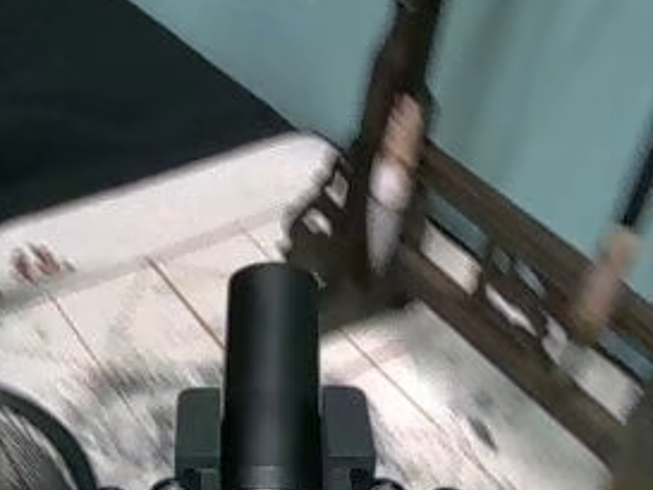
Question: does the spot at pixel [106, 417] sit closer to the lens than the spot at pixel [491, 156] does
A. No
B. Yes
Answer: B

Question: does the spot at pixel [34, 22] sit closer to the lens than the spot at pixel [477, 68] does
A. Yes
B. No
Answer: B

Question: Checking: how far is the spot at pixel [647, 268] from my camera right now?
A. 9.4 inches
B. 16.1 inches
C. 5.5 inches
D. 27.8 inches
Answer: B

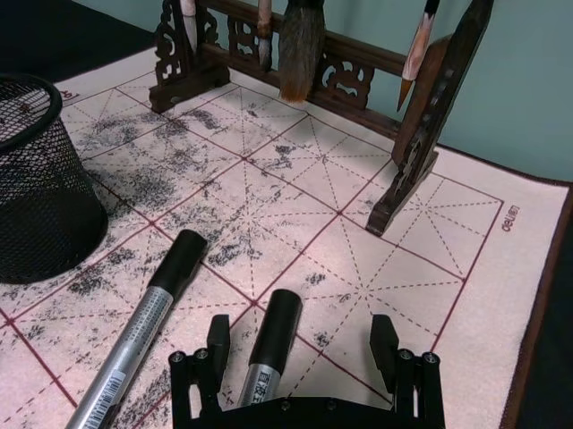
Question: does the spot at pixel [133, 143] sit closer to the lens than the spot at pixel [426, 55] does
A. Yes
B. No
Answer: B

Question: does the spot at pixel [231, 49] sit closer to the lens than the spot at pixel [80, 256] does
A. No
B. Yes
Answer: A

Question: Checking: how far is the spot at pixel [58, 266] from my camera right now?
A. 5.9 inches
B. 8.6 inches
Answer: B

